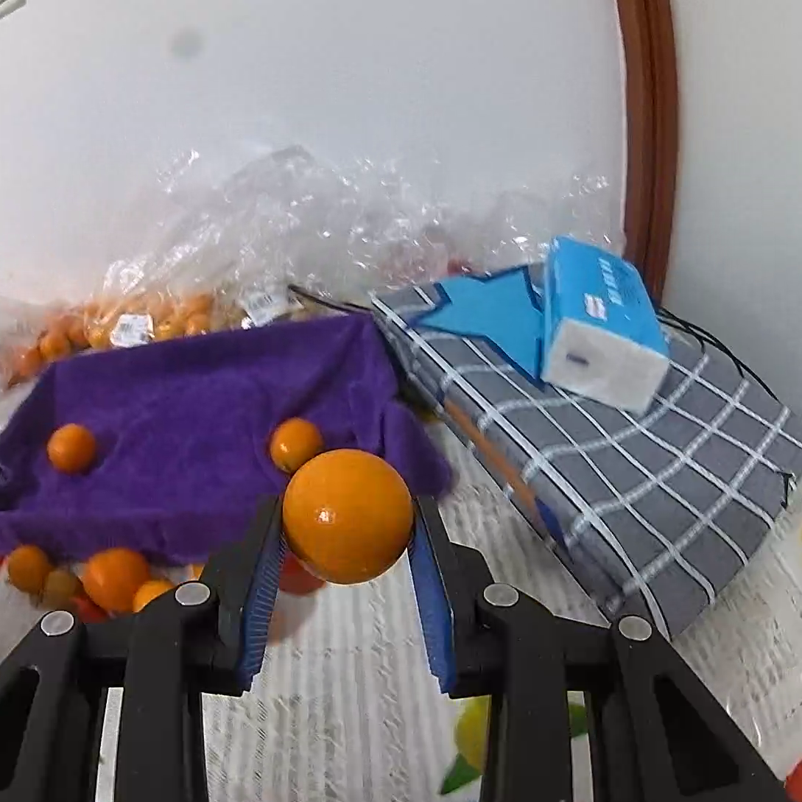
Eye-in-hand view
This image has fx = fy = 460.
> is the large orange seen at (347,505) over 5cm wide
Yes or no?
no
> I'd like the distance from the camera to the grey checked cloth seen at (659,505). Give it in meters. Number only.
0.209
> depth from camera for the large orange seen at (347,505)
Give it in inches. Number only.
4.0
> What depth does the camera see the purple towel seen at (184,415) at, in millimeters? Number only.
356
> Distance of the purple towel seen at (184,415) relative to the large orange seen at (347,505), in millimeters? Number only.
288
